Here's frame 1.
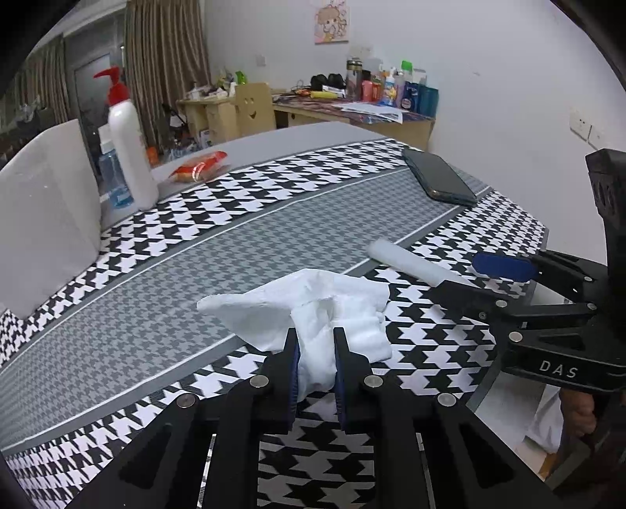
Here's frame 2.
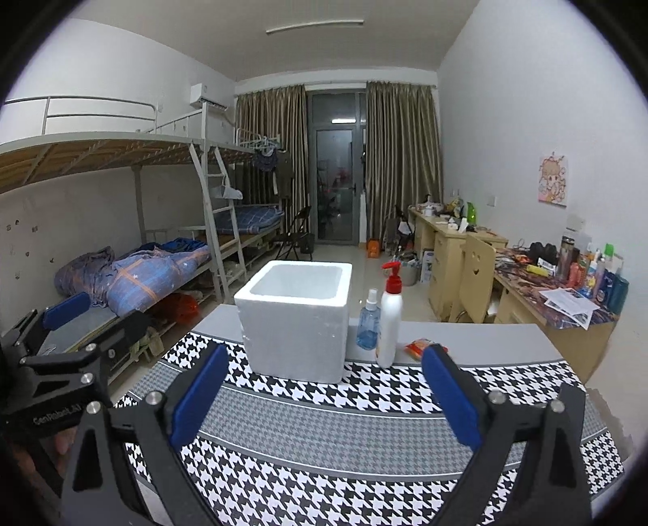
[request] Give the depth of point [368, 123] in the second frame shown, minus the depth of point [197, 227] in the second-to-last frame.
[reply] 117.4 in
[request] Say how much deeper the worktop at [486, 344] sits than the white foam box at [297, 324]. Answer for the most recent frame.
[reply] 4.2 in
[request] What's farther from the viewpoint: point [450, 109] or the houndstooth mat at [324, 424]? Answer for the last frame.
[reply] point [450, 109]
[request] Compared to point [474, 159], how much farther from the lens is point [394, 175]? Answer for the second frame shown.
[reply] 50.9 in
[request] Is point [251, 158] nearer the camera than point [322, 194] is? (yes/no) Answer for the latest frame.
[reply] yes
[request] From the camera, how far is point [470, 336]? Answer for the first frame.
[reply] 5.5 in
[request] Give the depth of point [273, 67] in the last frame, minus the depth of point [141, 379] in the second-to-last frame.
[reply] 107.5 in
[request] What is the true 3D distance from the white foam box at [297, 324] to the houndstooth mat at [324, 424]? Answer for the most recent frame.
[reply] 6.2 in
